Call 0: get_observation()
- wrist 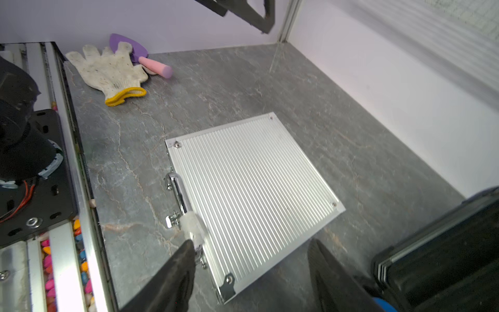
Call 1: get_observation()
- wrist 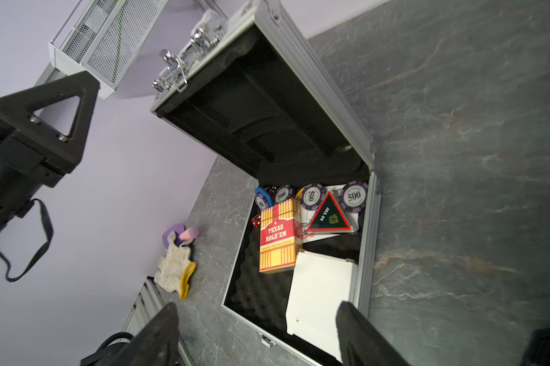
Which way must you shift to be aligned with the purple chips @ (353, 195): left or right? right
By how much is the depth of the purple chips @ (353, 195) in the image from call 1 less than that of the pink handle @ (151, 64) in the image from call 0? 0.118 m
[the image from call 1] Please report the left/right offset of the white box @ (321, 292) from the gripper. 0.068 m to the right
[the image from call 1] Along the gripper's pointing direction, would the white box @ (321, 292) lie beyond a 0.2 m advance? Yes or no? no
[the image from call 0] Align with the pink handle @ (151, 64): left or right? left
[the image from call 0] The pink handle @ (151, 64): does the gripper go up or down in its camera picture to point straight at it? up
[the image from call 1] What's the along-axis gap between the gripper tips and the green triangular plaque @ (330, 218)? roughly 0.172 m
